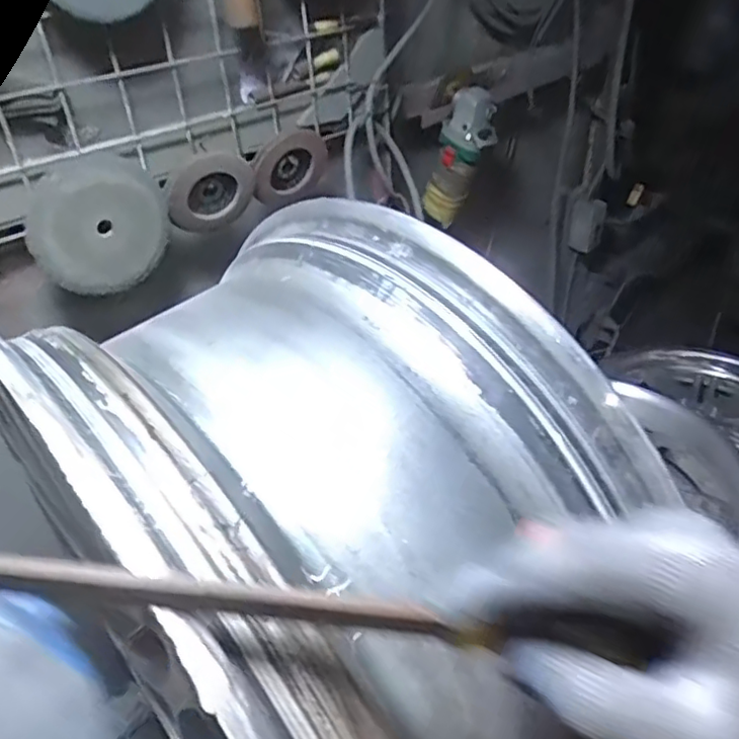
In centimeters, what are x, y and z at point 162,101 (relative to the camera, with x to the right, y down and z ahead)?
(-19.0, -24.6, 57.7)

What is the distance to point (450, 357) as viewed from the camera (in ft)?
1.093

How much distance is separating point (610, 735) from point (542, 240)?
3.508 feet

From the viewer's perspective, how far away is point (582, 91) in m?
1.024

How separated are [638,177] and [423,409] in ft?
3.839

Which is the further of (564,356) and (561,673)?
(564,356)

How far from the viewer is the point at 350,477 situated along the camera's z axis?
0.296m

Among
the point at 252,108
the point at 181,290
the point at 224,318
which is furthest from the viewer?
the point at 181,290

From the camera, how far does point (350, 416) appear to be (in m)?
0.313

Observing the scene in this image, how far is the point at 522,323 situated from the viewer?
33.5cm

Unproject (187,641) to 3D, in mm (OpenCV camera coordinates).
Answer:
(-60, 90, 208)

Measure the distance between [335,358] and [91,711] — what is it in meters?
0.194

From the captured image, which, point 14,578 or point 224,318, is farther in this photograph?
point 224,318

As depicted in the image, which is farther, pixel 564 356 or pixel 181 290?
pixel 181 290

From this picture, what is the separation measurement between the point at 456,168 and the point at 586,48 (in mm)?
323

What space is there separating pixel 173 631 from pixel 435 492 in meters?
0.137

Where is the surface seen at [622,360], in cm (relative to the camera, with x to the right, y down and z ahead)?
(56.4, -1.9, 140.3)

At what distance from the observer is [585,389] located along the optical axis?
12.70 inches

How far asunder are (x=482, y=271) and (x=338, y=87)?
429mm

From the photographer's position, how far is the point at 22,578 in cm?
19.4

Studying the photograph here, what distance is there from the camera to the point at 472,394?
0.327 metres

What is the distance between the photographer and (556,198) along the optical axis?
1109 millimetres

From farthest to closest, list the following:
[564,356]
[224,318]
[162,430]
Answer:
[224,318]
[564,356]
[162,430]
